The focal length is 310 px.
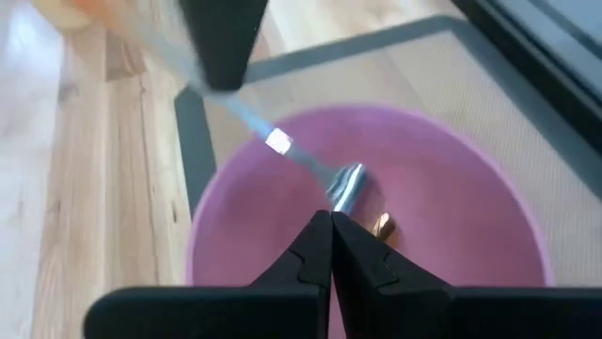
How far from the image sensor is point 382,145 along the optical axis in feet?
0.547

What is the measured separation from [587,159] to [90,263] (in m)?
0.360

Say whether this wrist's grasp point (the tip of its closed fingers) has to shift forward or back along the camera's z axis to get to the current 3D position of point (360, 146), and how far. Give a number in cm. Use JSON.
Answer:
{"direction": "forward", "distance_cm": 5.9}

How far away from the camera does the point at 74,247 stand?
0.211 metres

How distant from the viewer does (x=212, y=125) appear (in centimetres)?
25.6

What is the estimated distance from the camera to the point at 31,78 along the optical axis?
0.972 feet

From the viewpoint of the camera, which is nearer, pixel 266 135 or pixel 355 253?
pixel 355 253

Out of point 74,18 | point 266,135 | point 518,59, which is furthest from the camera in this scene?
point 74,18

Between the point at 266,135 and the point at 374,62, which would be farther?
the point at 374,62

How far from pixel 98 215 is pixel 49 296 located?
57 millimetres

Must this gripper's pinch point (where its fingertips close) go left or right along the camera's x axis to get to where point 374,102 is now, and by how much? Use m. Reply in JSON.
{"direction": "right", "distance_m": 0.052}

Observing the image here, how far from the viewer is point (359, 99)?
26.2cm

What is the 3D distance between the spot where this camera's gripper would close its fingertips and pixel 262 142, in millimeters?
65

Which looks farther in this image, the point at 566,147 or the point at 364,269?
the point at 566,147

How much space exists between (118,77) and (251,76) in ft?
0.426

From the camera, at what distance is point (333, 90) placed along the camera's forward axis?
26.9 cm

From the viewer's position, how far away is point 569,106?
239 mm

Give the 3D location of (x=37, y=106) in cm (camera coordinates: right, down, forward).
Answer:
(-24.1, -5.9, 27.8)

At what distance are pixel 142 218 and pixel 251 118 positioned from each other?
11.4 centimetres

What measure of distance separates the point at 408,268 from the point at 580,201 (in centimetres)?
22.1

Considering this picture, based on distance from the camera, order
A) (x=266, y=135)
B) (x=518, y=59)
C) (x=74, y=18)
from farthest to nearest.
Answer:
(x=74, y=18), (x=518, y=59), (x=266, y=135)

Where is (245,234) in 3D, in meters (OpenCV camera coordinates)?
(-0.032, 0.036, 0.173)

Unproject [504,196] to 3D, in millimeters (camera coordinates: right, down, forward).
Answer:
(93, 11, 140)

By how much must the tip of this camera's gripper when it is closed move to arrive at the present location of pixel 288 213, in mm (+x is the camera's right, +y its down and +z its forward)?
(-19, 7, 81)

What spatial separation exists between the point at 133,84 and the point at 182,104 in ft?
0.196

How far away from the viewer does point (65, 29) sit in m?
0.329

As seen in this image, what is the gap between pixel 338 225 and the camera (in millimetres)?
92
